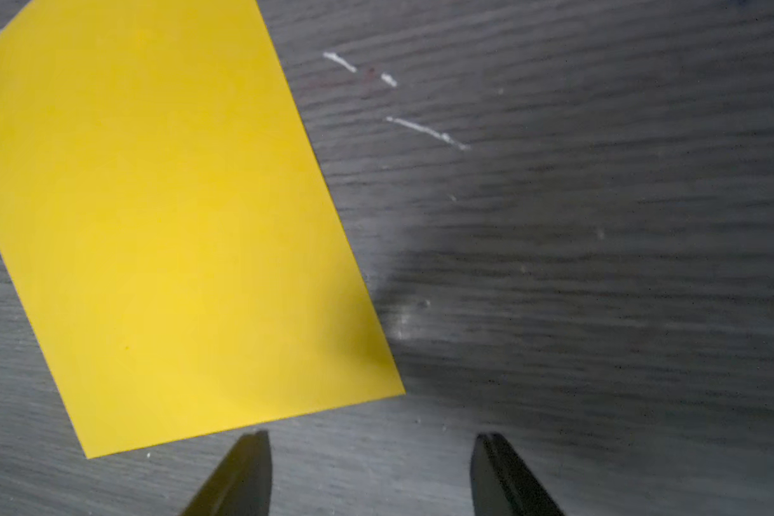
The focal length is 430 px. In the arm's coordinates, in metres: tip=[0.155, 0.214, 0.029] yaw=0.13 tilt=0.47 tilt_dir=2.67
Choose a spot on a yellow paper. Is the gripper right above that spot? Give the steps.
Yellow paper: pixel (128, 129)
Going straight down, the gripper lands at: (414, 394)
Error right in the image ≈ -0.095 m
Error up in the image ≈ 0.064 m
Image right, in the arm's axes = (cos(yaw), sin(yaw)) = (cos(0.13), sin(0.13)) = (0.992, 0.130)
Image up, in the arm's axes = (-sin(yaw), cos(yaw)) = (-0.130, 0.992)
Move = error right × image right + error up × image up = -0.095 × (0.992, 0.130) + 0.064 × (-0.130, 0.992) = (-0.103, 0.051) m
Goal = tip + move = (0.155, 0.214) + (-0.103, 0.051) = (0.052, 0.265) m
Distance to move = √((-0.103)² + 0.051²) = 0.115 m
Lined up (within 0.02 m)? 0.115 ≥ 0.02, so no
